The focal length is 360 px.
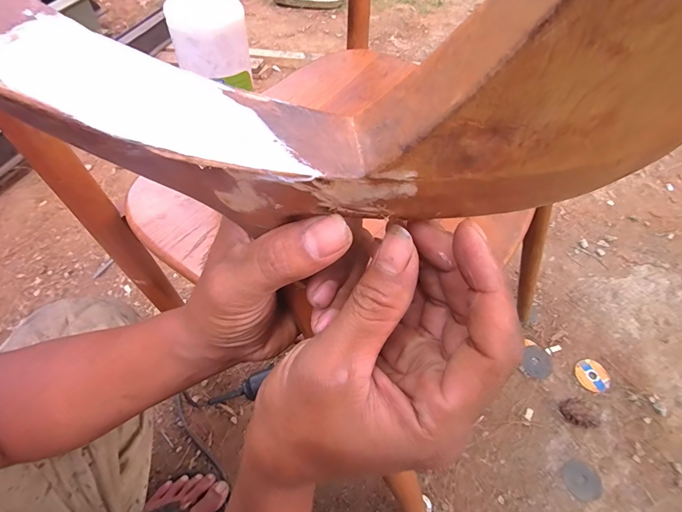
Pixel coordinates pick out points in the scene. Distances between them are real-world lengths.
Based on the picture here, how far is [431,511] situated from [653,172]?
123.9cm

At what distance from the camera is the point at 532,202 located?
0.458ft

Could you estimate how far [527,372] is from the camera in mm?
739

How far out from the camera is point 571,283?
0.88 meters

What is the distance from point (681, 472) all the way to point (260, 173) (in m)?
0.91

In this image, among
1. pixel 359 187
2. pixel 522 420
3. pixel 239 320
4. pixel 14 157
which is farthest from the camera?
pixel 14 157

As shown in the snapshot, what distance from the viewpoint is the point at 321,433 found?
5.65 inches

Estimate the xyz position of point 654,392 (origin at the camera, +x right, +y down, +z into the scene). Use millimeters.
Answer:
(616, 268, 714)

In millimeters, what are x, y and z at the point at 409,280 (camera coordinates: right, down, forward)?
(27, 9, 142)

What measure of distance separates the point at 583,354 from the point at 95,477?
85.6 centimetres

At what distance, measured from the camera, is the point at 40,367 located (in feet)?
0.87

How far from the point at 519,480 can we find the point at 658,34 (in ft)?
2.44

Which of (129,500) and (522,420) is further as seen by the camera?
(522,420)

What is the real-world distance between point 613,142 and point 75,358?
0.33 m

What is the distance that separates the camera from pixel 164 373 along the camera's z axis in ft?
0.74

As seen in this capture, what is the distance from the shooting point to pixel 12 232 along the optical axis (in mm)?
1000

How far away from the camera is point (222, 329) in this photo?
17.0cm

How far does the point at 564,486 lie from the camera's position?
631 mm

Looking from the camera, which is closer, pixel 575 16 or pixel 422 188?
pixel 575 16

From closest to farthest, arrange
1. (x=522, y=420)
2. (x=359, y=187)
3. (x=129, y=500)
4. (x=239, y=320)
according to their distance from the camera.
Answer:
(x=359, y=187), (x=239, y=320), (x=129, y=500), (x=522, y=420)

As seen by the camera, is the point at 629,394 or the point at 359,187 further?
the point at 629,394

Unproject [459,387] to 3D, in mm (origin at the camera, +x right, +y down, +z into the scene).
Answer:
(44, 48, 134)

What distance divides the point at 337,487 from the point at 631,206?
1095mm
